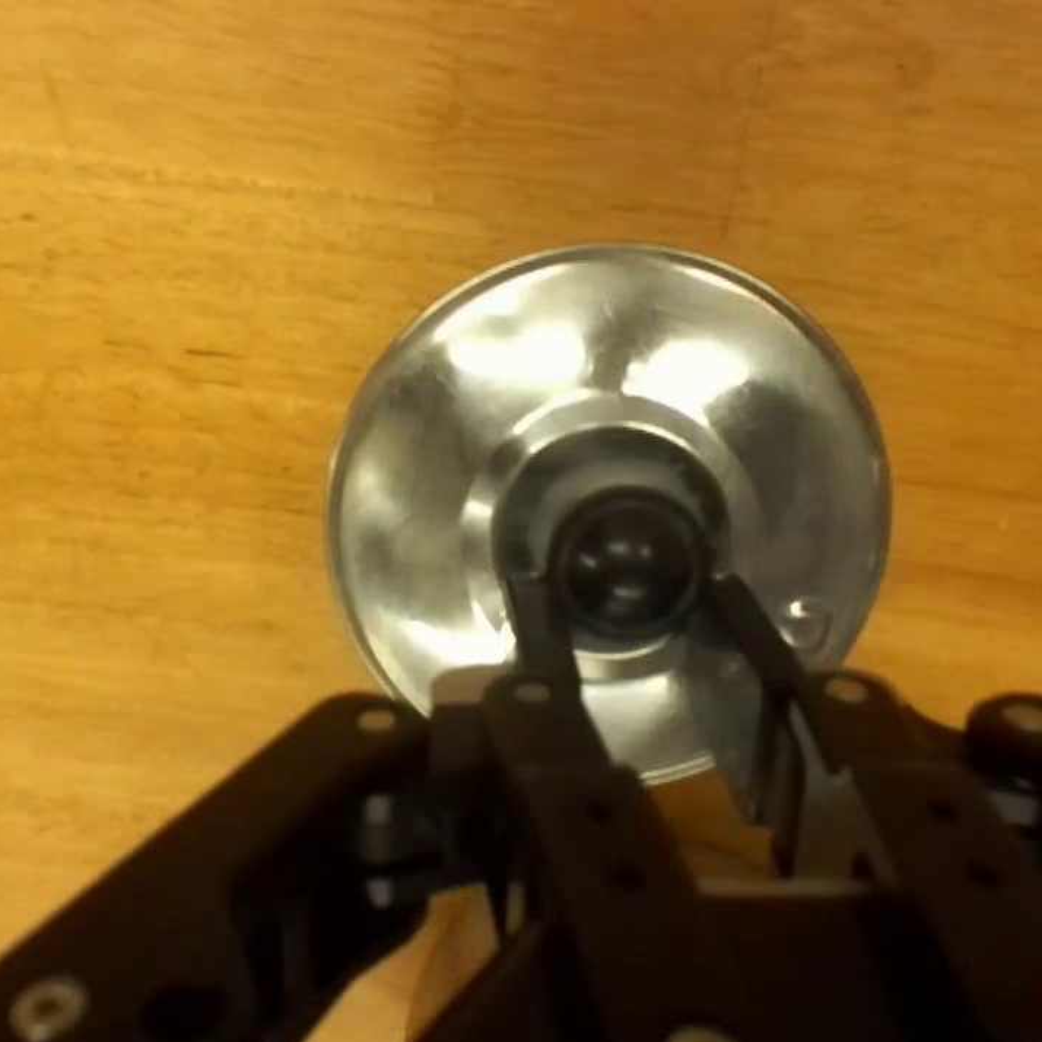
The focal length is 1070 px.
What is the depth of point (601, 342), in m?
0.180
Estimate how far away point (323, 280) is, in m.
0.234
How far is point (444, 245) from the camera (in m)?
0.231
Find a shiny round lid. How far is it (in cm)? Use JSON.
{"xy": [615, 369], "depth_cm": 18.0}
